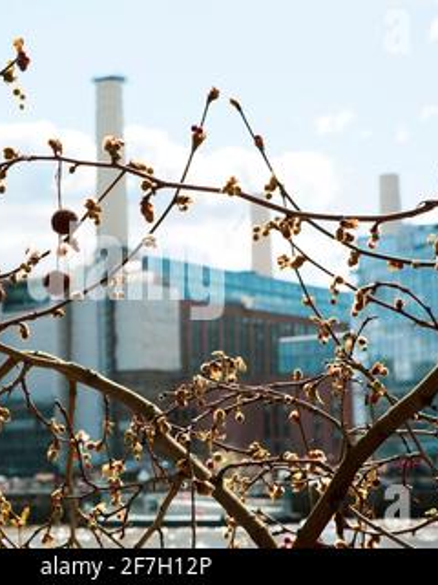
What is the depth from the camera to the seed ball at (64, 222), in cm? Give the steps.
Edge pixels: (50, 221), (77, 221)
Actual span across the view ~ 2.6 cm
Span in the image = 77 - 50 = 27 px
Focal length ~ 2480 px
Depth = focal length * actual span / span in the image = 2480 * 2.6 / 27 = 238.8 cm
